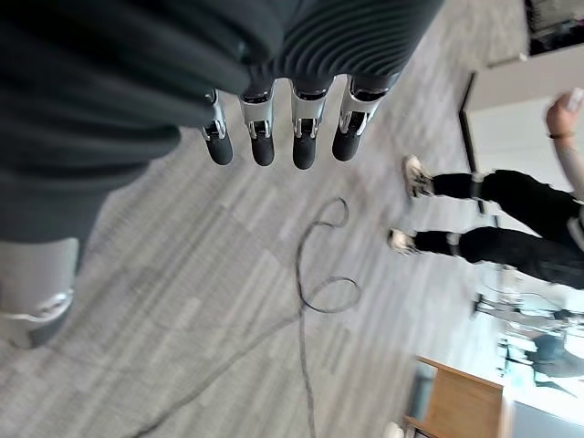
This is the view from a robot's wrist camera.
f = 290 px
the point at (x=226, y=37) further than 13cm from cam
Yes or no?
No
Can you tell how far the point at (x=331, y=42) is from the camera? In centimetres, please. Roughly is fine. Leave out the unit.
8
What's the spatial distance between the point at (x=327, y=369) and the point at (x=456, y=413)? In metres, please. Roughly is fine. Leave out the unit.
0.64
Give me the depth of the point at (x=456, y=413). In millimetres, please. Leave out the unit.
1129
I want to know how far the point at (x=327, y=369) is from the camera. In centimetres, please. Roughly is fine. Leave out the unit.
93
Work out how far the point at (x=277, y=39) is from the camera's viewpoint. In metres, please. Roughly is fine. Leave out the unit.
0.07
